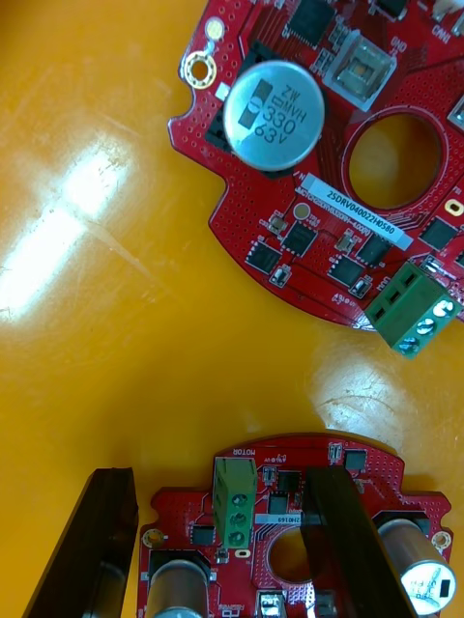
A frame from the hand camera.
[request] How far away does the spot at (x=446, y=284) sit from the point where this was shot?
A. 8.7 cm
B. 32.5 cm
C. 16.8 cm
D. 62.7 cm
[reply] A
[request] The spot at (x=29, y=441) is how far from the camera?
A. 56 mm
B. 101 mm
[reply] B
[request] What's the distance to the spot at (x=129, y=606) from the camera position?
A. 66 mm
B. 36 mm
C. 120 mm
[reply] C
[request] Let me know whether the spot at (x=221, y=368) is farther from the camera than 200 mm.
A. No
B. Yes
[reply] A
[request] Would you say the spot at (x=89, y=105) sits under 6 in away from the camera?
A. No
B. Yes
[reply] B
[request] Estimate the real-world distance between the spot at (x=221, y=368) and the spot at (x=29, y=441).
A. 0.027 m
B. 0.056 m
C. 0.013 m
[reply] B
